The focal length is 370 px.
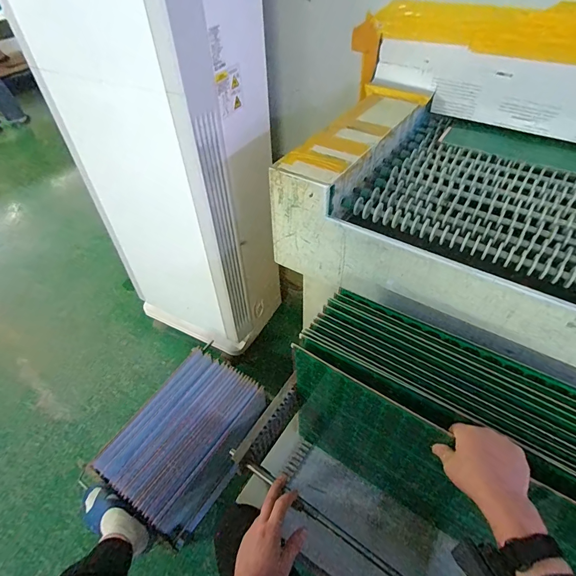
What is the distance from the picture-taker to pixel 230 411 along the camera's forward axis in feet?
4.18

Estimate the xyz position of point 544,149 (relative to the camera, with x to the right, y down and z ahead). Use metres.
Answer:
(0.729, -0.394, 1.051)

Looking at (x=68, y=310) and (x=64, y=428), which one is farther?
(x=68, y=310)

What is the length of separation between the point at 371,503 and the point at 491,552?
0.50 metres

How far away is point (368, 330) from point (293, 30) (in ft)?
3.42

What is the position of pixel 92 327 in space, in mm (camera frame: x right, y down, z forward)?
(-1068, 215, 2012)

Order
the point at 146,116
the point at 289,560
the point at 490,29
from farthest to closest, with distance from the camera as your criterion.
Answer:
the point at 146,116 > the point at 490,29 > the point at 289,560

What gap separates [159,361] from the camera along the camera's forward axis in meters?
1.82

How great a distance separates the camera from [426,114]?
3.891ft

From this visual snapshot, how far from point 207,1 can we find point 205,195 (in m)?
0.48

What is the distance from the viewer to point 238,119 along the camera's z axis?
112.1 cm

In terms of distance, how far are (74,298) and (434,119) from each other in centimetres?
212.0

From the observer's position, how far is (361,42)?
3.732 ft

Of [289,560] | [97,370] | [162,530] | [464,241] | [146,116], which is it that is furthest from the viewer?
[97,370]

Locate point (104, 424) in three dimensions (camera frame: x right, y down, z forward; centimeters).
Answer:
(-79.3, 59.0, 159.9)

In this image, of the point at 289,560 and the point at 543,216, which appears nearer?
the point at 289,560

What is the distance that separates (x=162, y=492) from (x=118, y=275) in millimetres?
1564

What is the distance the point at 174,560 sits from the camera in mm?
1219

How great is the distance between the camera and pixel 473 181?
2.973 feet

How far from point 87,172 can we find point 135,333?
33.00 inches

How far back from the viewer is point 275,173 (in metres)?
0.80

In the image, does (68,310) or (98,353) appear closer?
(98,353)

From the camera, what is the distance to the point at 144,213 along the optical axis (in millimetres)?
1730
